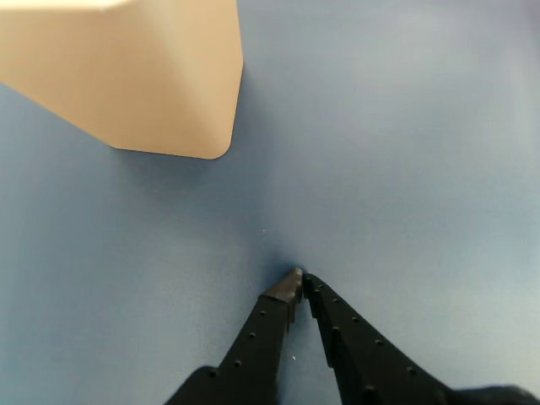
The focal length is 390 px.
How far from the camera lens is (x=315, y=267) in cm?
15.6

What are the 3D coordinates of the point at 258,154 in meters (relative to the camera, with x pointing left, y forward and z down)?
(0.002, 0.172, -0.016)

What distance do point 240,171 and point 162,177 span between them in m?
0.038

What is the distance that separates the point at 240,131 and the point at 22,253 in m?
0.142

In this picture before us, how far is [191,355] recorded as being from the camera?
0.506ft

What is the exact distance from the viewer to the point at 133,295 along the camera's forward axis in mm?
165

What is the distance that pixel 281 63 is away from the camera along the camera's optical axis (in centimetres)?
18.2

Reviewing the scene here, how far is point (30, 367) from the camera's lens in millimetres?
165

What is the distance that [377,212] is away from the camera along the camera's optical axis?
15.7 cm

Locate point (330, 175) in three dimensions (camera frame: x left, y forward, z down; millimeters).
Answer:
(-29, 164, -7)

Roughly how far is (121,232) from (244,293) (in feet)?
0.216

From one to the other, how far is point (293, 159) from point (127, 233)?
3.32 inches

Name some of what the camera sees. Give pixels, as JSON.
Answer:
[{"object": "box", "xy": [153, 76]}]

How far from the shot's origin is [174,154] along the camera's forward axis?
17.4 centimetres

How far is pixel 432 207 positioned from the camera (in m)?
0.153
